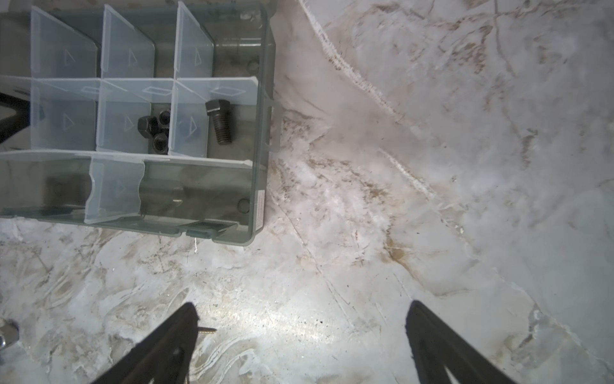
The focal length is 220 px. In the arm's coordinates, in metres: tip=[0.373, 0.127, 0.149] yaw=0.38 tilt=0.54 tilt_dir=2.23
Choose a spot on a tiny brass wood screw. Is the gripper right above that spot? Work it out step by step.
Tiny brass wood screw: at (208, 330)
Where the gripper would land: (321, 248)
Offset right in the picture ~ -0.126 m
Offset up in the picture ~ -0.087 m
Picture right, in the arm's axes = (cos(yaw), sin(yaw)) = (cos(0.38), sin(0.38)) = (0.929, 0.371)
Picture up, in the arm's axes = (-sin(yaw), cos(yaw)) = (-0.371, 0.929)
Move = offset right * picture right + offset up * picture up = -0.126 * (0.929, 0.371) + (-0.087) * (-0.371, 0.929) = (-0.085, -0.128) m
Target = tip + move = (0.373, 0.127) + (-0.085, -0.128) = (0.288, -0.001) m
Distance to move = sqrt((-0.085)**2 + (-0.128)**2) = 0.154 m
Lined up (within 0.02 m)? 0.154 >= 0.02, so no
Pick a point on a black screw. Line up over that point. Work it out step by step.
Black screw: at (219, 121)
Where the gripper would land: (321, 248)
Offset right in the picture ~ -0.101 m
Offset up in the picture ~ 0.122 m
Picture right, in the arm's axes = (cos(yaw), sin(yaw)) = (cos(0.38), sin(0.38)) = (0.929, 0.371)
Picture up, in the arm's axes = (-sin(yaw), cos(yaw)) = (-0.371, 0.929)
Move = offset right * picture right + offset up * picture up = -0.101 * (0.929, 0.371) + 0.122 * (-0.371, 0.929) = (-0.139, 0.076) m
Target = tip + move = (0.373, 0.127) + (-0.139, 0.076) = (0.234, 0.203) m
Distance to move = sqrt((-0.139)**2 + 0.076**2) = 0.158 m
Lined up before the move (within 0.02 m)? 0.158 >= 0.02, so no
